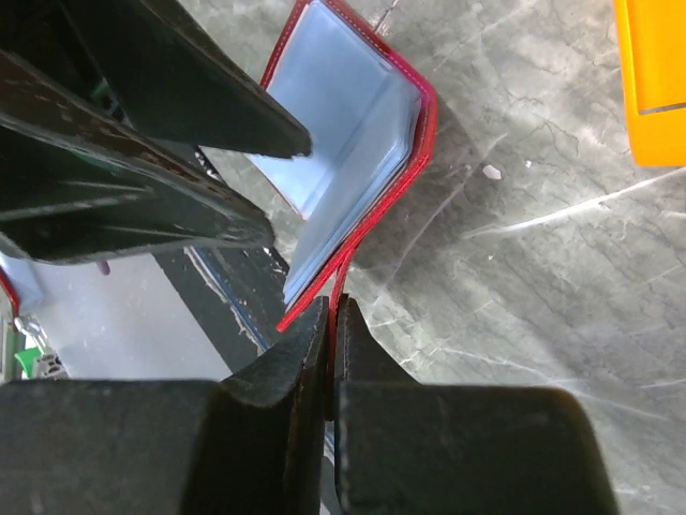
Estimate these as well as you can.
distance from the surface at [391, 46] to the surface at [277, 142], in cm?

7.8 cm

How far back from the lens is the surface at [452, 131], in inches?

7.3 in

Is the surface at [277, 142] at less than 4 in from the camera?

no

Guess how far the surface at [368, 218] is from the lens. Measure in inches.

5.7 in

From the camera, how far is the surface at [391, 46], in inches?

7.5 in

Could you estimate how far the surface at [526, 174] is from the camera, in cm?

17.2 cm

